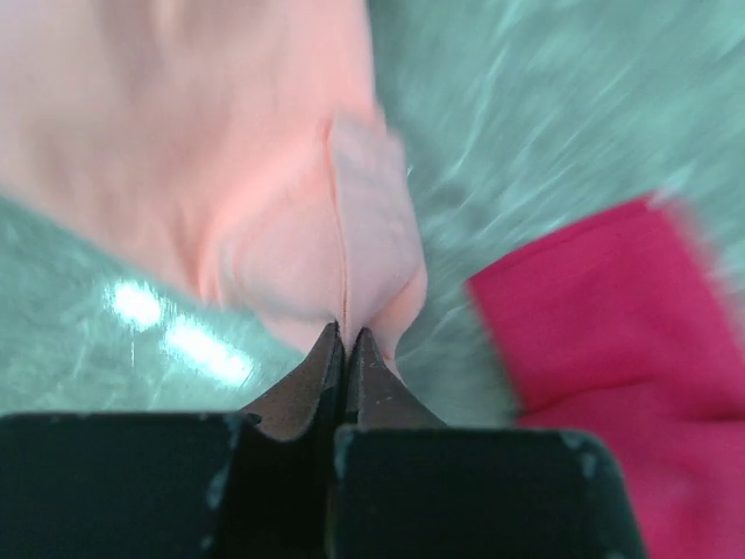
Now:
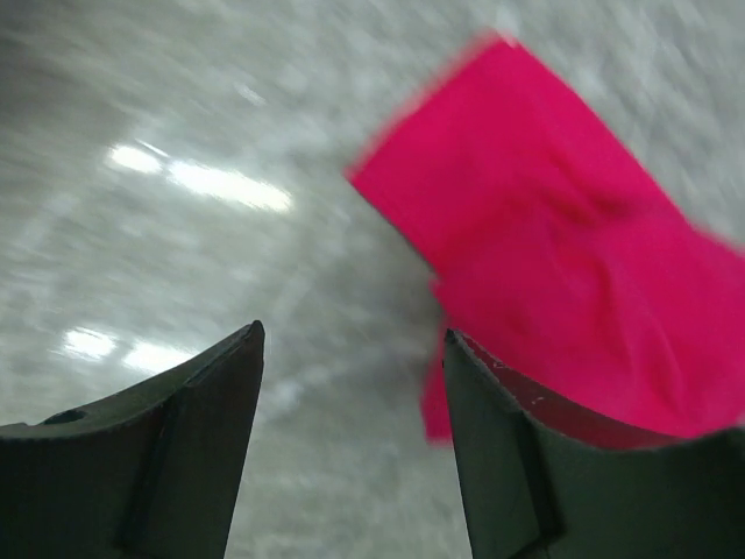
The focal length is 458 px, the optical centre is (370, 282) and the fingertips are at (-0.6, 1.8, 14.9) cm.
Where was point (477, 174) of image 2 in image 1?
[589, 326]
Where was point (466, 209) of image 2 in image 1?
[568, 356]
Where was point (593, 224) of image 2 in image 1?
[692, 417]
